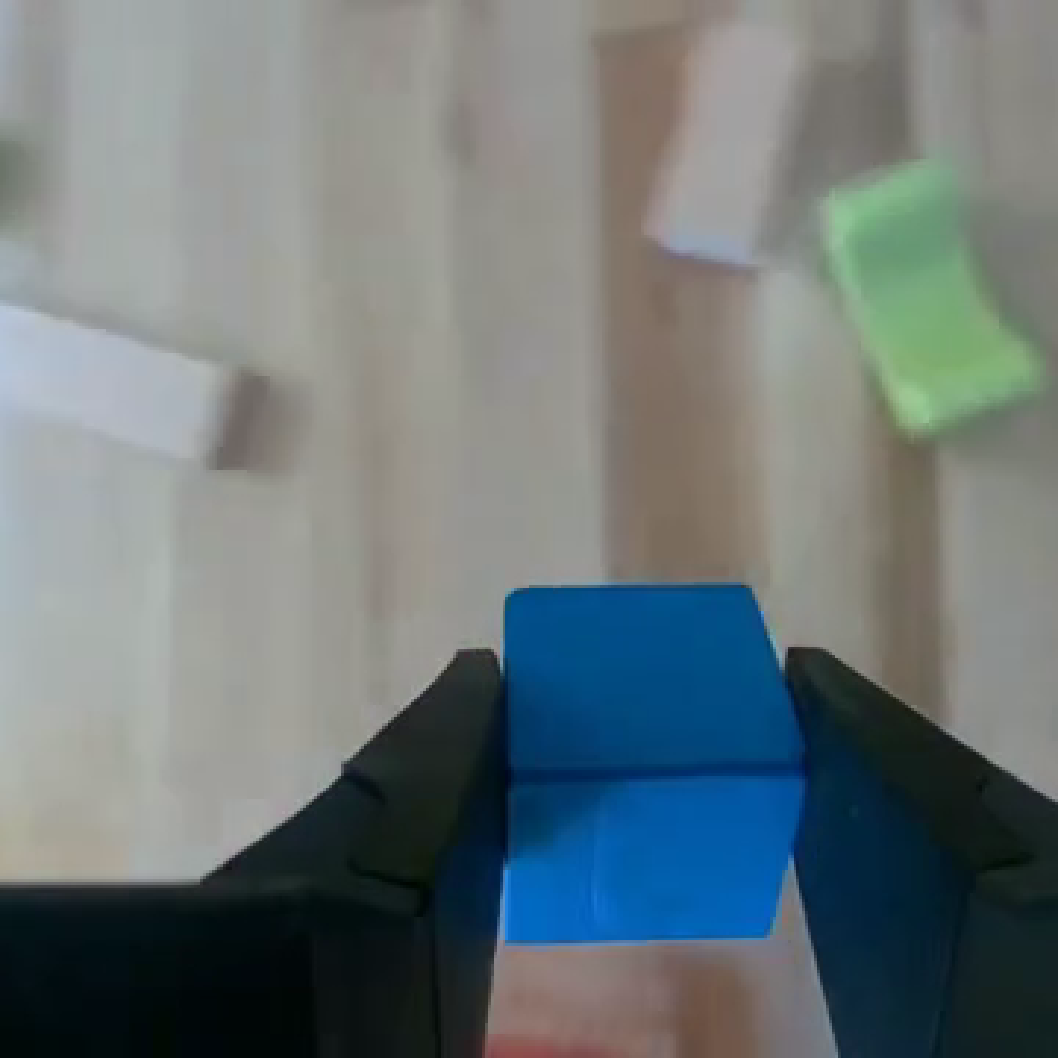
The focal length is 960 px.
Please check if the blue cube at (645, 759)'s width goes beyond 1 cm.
yes
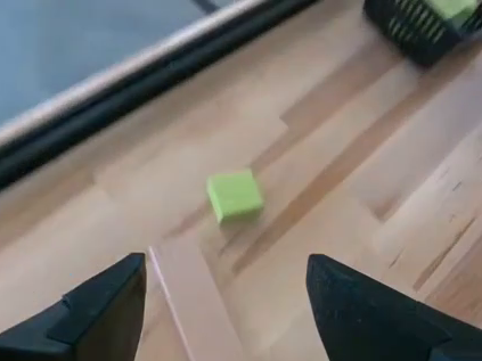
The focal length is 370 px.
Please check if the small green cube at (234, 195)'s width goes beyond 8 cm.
no
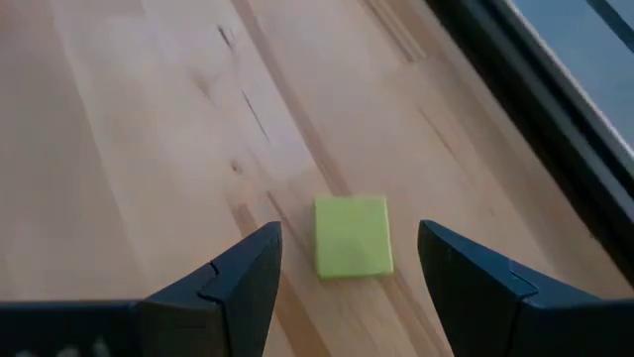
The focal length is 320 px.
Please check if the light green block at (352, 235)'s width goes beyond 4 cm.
no
